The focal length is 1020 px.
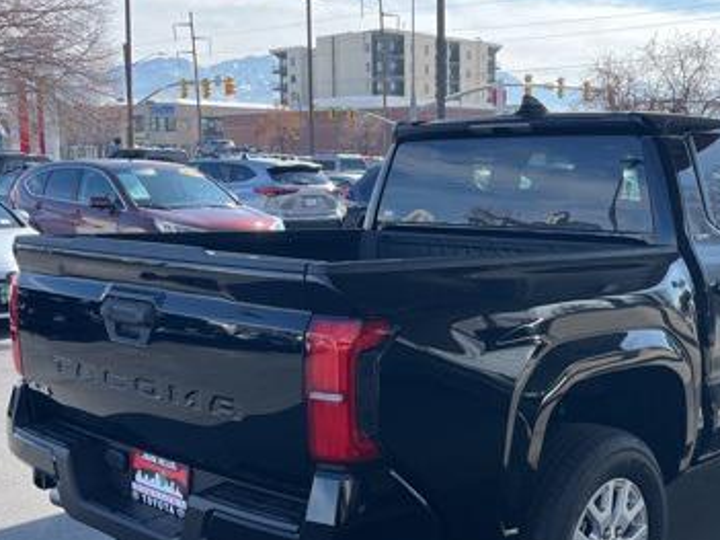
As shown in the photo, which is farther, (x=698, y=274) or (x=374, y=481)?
(x=698, y=274)

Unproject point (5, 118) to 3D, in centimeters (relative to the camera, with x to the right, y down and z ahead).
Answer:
(-1332, -567, 4049)

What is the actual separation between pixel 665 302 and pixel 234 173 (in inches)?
694

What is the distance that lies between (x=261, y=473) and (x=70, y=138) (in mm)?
40444

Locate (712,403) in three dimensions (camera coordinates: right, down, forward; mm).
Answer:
(1464, 551, 4124)

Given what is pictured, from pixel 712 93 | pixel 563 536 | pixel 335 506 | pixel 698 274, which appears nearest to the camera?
pixel 335 506

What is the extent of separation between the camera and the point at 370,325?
280 centimetres

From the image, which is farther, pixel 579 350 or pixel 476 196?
pixel 476 196

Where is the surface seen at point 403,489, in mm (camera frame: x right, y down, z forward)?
(124, 636, 2932)

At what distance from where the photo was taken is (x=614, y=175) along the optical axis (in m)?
4.21

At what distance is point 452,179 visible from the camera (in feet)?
15.7

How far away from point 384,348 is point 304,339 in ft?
0.72

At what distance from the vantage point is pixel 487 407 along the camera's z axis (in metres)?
3.07

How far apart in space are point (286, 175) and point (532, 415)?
712 inches

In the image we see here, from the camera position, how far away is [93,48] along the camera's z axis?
37.9 meters

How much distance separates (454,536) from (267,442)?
0.64m

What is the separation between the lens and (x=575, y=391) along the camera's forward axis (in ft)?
11.6

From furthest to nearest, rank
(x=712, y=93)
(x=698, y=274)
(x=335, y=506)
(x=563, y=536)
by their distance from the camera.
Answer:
(x=712, y=93) → (x=698, y=274) → (x=563, y=536) → (x=335, y=506)

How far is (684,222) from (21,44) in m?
36.5

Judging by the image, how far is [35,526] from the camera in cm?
506

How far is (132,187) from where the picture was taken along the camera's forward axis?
13.6 m

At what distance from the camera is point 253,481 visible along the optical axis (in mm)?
3105

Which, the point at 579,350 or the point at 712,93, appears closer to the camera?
the point at 579,350
